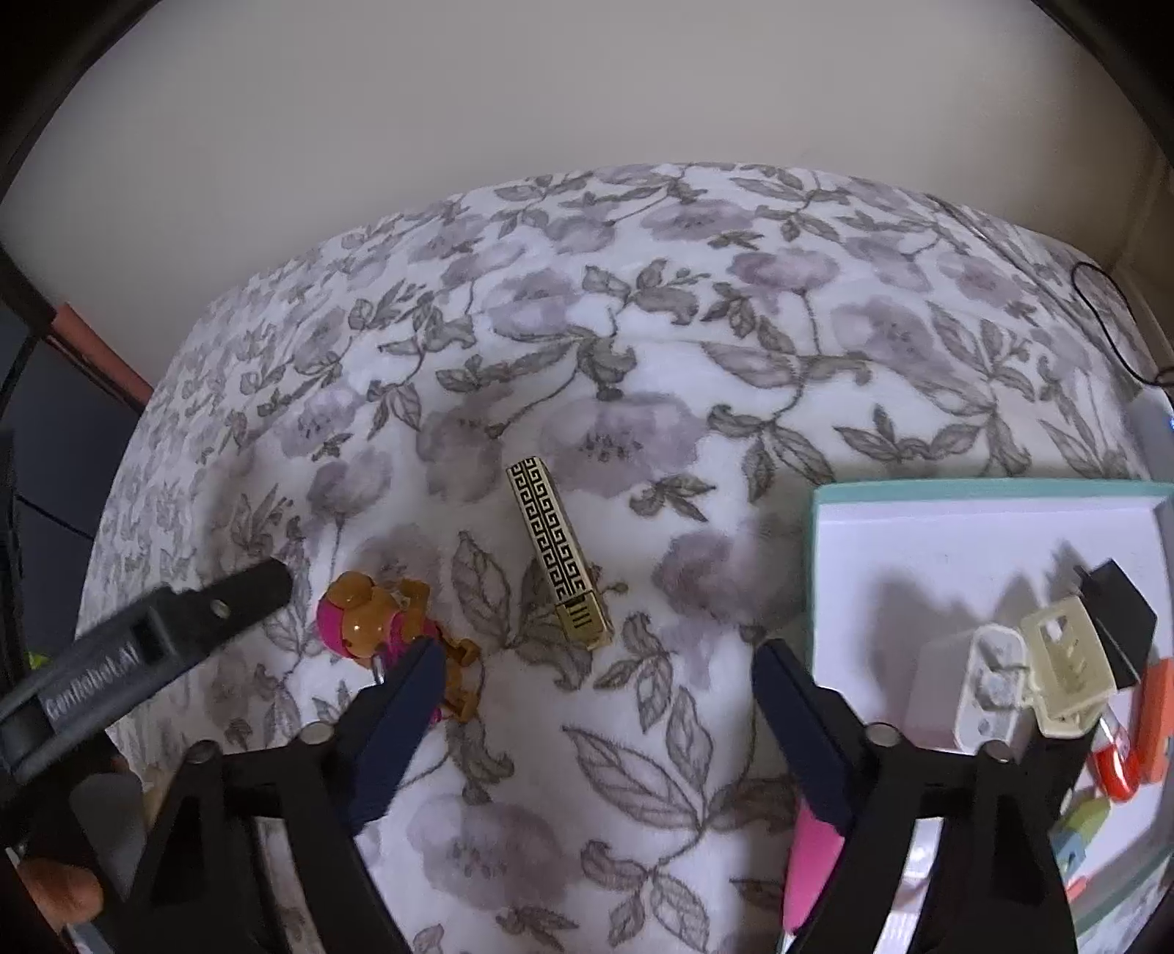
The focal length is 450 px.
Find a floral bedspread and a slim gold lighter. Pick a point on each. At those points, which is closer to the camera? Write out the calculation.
Floral bedspread: pixel (706, 346), depth ≈ 20.9 cm
Slim gold lighter: pixel (585, 621), depth ≈ 15.9 cm
Compare the depths: 15.9 < 20.9
Answer: slim gold lighter
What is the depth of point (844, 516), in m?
0.16
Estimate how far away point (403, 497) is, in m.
0.22
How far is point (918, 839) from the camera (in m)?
0.11
